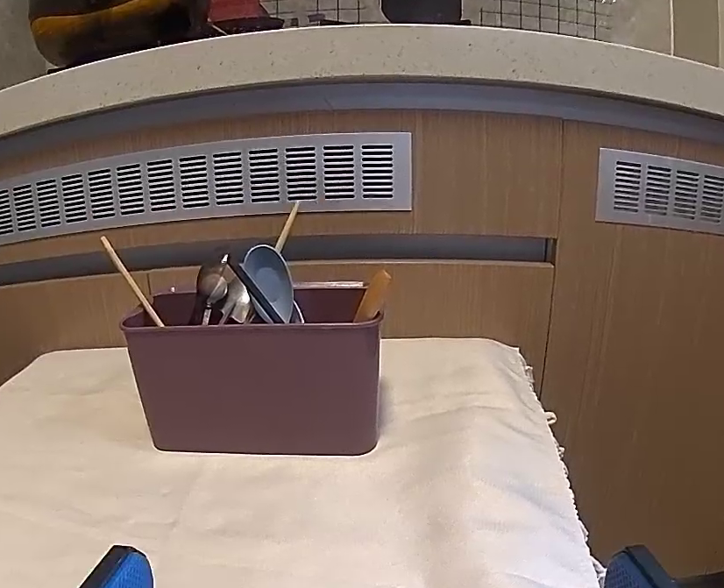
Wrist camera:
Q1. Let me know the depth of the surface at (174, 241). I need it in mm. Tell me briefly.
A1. About 554 mm.

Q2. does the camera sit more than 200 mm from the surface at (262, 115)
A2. yes

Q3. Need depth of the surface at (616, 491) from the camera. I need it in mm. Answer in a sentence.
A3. The depth is 625 mm.

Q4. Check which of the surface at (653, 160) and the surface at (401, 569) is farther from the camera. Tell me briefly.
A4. The surface at (653, 160), by depth.

